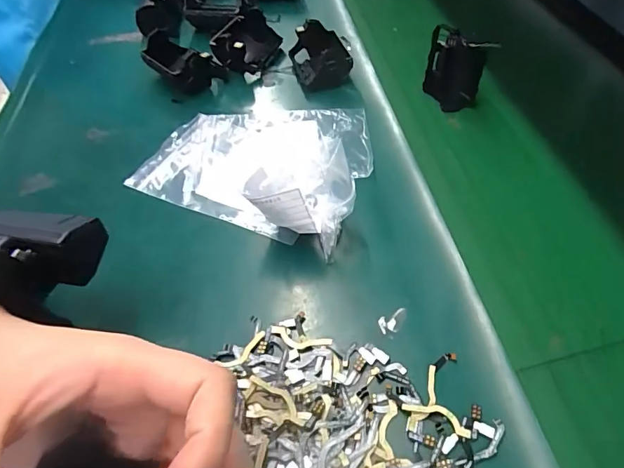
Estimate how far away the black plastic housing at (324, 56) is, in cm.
43.5
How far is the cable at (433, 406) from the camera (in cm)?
23.5
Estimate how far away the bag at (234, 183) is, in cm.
34.2
